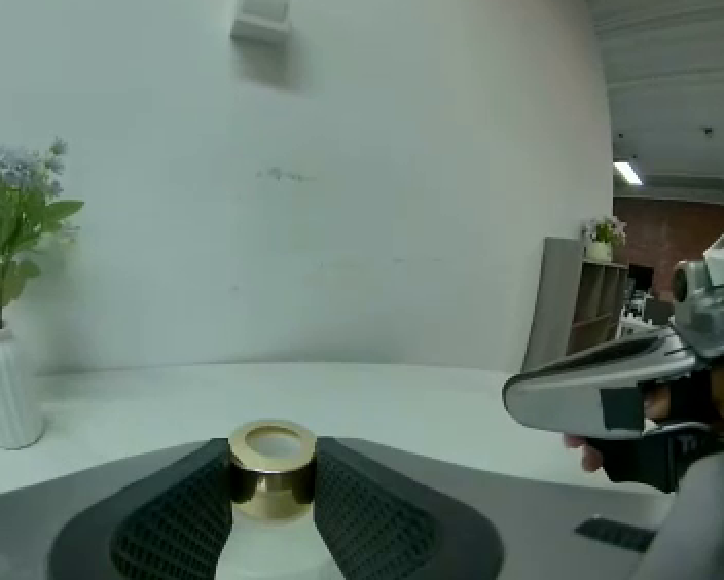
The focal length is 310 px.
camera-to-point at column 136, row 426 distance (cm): 25.5
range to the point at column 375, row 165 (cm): 56.0
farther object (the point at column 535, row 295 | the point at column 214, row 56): point at column 535, row 295
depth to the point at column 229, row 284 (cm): 43.7
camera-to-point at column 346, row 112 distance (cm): 50.7
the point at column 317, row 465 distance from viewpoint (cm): 10.1
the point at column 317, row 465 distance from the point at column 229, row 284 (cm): 39.0
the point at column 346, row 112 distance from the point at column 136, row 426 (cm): 56.9
